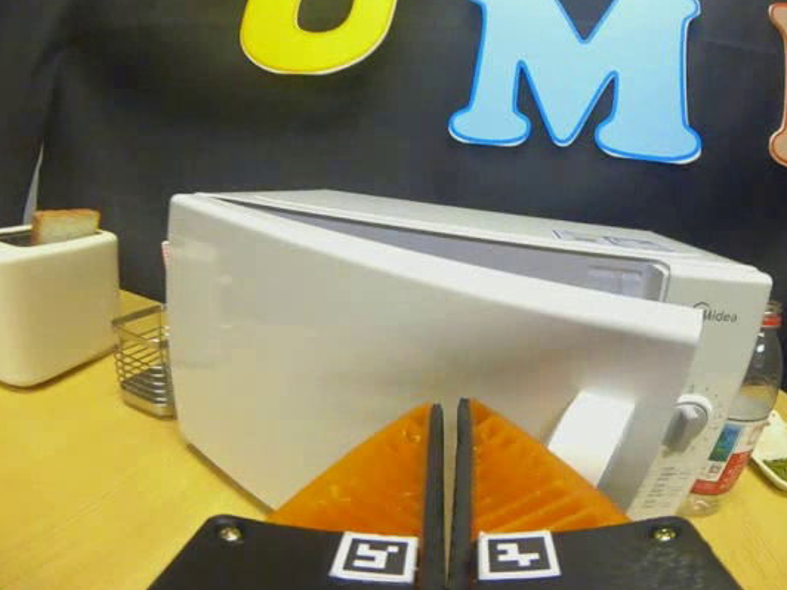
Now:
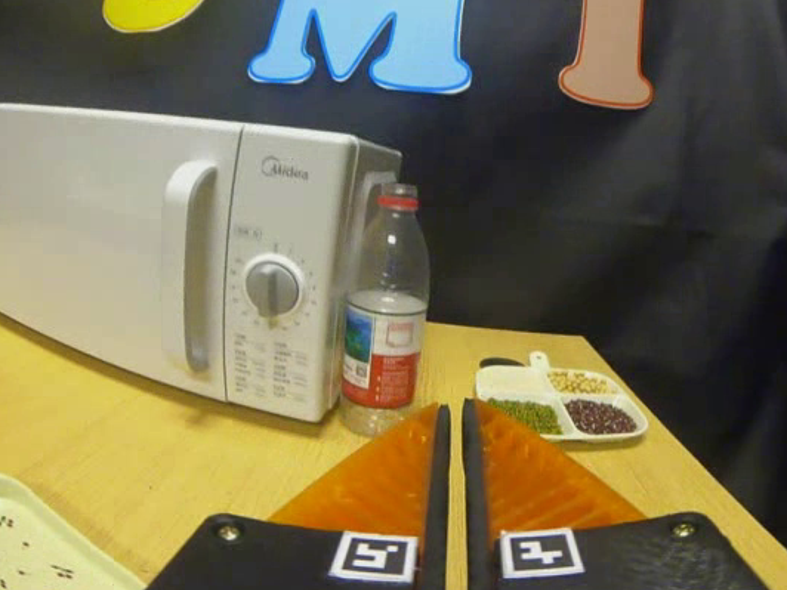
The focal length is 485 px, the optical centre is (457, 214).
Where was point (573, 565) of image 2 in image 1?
on the gripper
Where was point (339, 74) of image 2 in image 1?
[561, 138]
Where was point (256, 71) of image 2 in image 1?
[460, 130]
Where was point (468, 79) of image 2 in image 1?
[698, 148]
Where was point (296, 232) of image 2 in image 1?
[723, 369]
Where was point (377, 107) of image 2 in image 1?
[603, 175]
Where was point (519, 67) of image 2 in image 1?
[731, 131]
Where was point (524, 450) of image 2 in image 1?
on the gripper
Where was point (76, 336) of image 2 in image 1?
hidden
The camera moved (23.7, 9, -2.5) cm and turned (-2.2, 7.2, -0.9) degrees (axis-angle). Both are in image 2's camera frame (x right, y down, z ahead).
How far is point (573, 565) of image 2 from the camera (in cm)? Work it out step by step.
Same point in image 1: it moves with the camera, so can't triangulate
Depth by eye ≈ 5.6 cm
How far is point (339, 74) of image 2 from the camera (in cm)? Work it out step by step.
Same point in image 1: (561, 138)
Lens distortion: too large to triangulate
Depth by eye ≈ 67.0 cm
